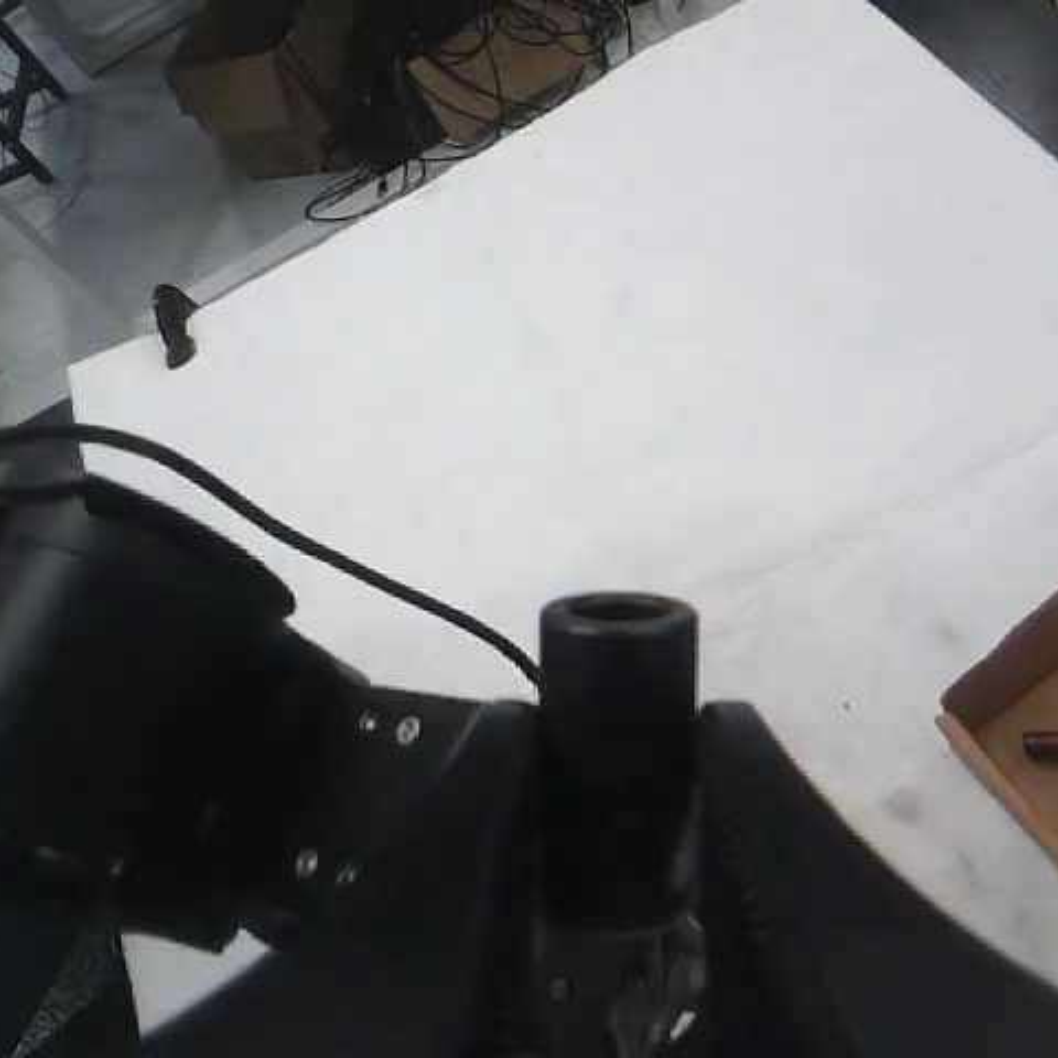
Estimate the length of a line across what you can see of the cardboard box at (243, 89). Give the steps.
Physical size: about 29.8 cm
Edge pixels: (173, 89), (340, 89)
Apparent size = 340 - 173 = 167 px
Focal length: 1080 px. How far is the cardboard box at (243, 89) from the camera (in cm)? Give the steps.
Depth = focal length * physical size / apparent size = 1080 * 29.8 / 167 = 192.7 cm
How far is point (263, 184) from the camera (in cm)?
217.2
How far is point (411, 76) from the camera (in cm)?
188.7
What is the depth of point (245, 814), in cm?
22.4
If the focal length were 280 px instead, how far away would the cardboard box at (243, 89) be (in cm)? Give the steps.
Depth = focal length * physical size / apparent size = 280 * 29.8 / 167 = 50.0 cm
